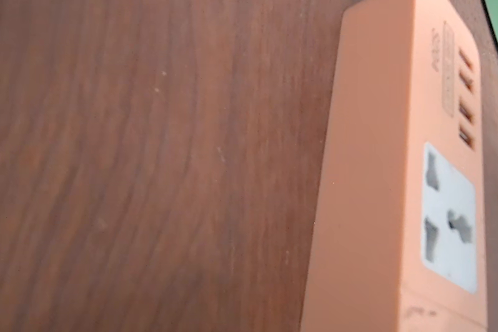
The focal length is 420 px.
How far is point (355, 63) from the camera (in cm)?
13.7
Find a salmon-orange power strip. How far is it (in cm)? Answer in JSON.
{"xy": [385, 172], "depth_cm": 11.1}
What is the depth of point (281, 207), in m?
0.112
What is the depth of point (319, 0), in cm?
14.1
